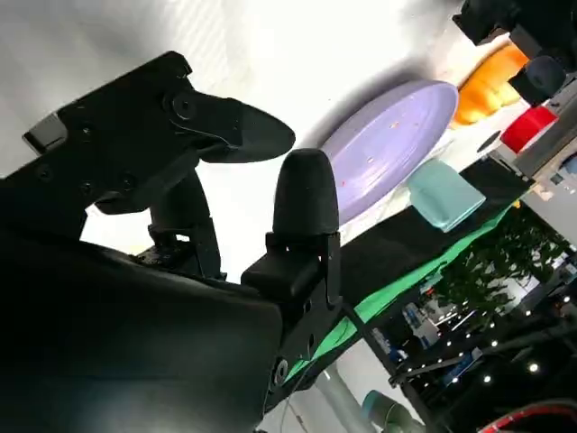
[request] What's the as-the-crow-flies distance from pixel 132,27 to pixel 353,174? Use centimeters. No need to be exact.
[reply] 28 cm
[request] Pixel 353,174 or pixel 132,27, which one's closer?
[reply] Pixel 132,27
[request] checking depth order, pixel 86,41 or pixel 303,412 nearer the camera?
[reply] Pixel 86,41
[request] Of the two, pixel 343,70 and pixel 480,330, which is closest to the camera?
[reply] Pixel 343,70
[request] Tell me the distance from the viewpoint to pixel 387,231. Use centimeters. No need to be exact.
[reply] 100 cm
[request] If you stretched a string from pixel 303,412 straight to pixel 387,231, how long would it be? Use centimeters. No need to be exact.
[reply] 113 cm
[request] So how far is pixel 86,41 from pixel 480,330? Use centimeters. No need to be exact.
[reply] 500 cm
